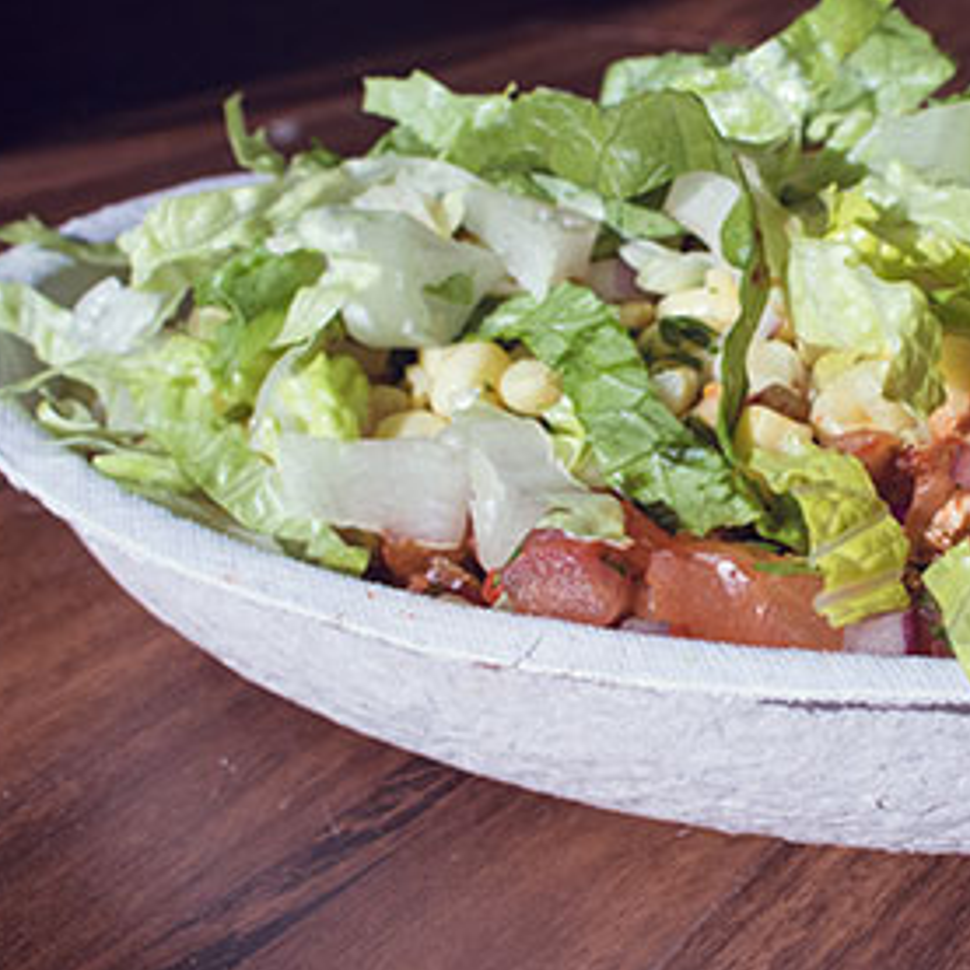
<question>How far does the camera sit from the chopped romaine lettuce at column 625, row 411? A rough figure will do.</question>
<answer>14 inches</answer>
